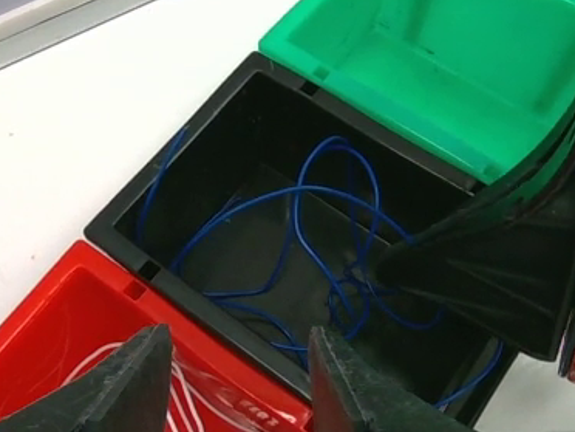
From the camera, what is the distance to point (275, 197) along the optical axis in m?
0.342

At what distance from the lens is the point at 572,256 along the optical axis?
21.0 centimetres

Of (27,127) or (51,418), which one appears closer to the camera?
(51,418)

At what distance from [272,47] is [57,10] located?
8.04 inches

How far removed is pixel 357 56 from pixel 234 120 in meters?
0.128

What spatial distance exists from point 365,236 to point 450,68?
0.421 ft

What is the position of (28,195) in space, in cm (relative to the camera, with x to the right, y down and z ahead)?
(-15.0, -1.2, 34.5)

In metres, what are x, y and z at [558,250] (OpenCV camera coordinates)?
(0.096, 0.012, 0.217)

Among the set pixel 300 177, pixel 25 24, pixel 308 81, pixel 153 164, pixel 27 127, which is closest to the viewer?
pixel 153 164

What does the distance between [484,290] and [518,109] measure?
171mm

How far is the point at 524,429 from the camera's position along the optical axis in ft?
0.951

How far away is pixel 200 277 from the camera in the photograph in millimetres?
320

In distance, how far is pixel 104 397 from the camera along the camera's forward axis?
0.093m

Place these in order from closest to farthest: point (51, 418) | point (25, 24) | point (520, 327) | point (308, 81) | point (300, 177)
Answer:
1. point (51, 418)
2. point (520, 327)
3. point (308, 81)
4. point (300, 177)
5. point (25, 24)

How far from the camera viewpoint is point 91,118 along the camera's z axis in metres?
0.370

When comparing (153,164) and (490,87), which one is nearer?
(153,164)

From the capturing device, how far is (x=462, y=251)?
0.241 meters

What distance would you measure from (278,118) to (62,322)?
0.142 metres

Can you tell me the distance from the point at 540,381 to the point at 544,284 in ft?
0.324

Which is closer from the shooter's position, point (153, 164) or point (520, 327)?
point (520, 327)

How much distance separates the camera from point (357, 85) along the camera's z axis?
289 millimetres

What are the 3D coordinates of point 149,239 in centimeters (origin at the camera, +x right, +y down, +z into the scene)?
(-6.5, 1.1, 28.0)

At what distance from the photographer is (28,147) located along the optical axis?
0.360 metres
